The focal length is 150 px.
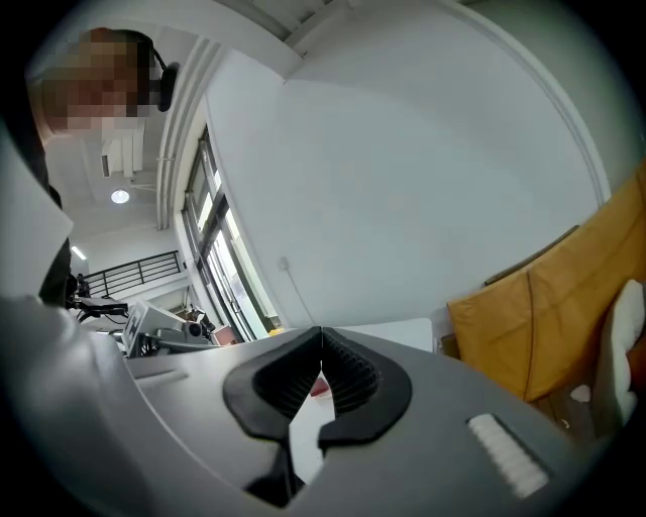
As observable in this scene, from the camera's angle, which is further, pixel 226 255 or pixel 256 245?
pixel 226 255

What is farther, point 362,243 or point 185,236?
point 185,236

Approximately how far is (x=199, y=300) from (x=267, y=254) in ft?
11.275

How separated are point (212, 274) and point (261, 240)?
8.214 feet

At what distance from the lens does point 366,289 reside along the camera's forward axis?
78.0cm

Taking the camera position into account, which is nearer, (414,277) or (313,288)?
(414,277)

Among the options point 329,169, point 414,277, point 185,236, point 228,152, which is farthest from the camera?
point 185,236

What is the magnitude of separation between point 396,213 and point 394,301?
431 millimetres

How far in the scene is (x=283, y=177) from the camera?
0.910 meters

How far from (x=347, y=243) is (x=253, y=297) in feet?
5.965

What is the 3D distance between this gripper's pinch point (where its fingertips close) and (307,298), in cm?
97.2

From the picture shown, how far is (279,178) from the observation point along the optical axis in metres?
0.930

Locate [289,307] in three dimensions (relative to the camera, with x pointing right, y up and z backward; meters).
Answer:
(-0.279, -0.437, -1.175)

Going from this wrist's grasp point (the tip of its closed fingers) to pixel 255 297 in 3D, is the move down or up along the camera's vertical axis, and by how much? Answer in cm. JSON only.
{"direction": "down", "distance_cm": 58.3}

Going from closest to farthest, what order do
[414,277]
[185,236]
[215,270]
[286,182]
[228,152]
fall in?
[414,277] → [286,182] → [228,152] → [215,270] → [185,236]

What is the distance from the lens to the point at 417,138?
490mm

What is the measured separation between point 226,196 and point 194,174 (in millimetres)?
2638

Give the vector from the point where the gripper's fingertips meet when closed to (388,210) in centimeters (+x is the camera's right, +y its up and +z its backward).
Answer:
(29.4, 24.5, -53.0)

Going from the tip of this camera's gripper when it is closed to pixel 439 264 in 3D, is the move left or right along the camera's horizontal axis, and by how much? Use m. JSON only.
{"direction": "right", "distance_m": 0.508}

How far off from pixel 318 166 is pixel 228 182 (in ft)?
3.573

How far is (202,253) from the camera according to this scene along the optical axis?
2.763m

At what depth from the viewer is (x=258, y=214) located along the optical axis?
112.2cm

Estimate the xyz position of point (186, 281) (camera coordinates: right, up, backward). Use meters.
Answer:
(-3.913, -0.792, -3.432)

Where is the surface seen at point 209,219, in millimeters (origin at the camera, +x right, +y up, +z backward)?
(-1884, 558, -2139)

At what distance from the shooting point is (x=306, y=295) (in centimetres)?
103.6

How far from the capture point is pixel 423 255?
1.960ft

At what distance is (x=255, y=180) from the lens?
106.0cm
